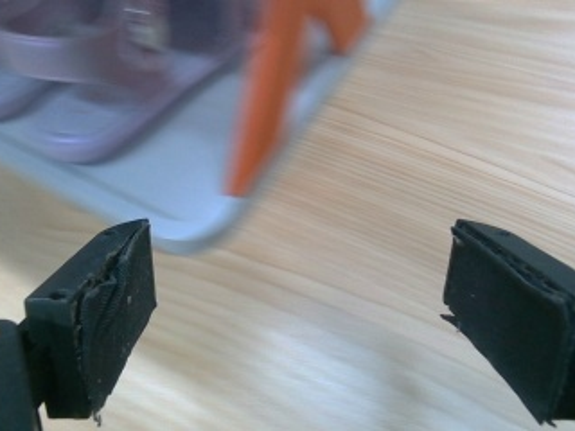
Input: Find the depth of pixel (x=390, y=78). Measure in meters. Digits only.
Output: 0.220
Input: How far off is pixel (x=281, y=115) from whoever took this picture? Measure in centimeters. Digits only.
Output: 16.5
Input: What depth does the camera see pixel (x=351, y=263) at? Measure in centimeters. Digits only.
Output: 15.6
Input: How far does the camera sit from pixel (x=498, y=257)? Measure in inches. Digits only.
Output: 3.2
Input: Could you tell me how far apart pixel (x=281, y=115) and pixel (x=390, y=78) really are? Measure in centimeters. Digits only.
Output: 8.8
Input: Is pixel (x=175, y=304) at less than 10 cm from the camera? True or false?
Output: false
